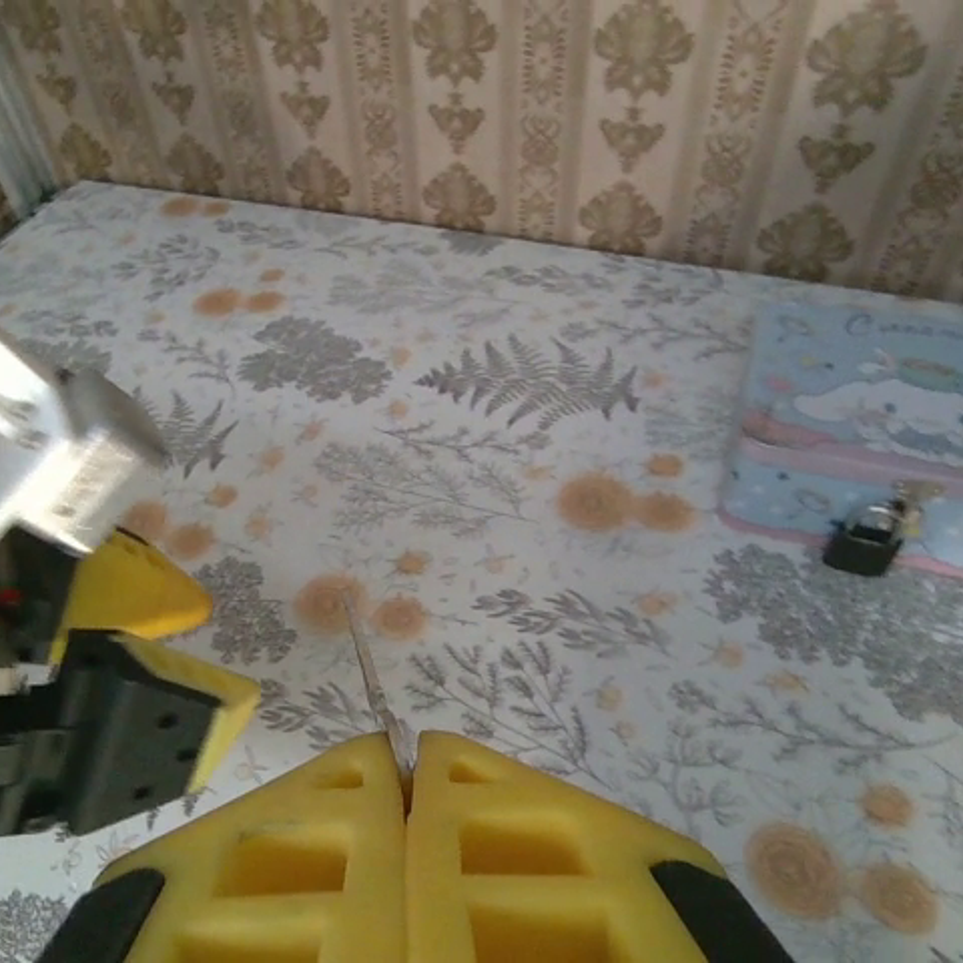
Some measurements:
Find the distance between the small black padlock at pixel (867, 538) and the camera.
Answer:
41.7 cm
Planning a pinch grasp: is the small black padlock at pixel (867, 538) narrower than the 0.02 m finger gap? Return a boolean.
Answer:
false
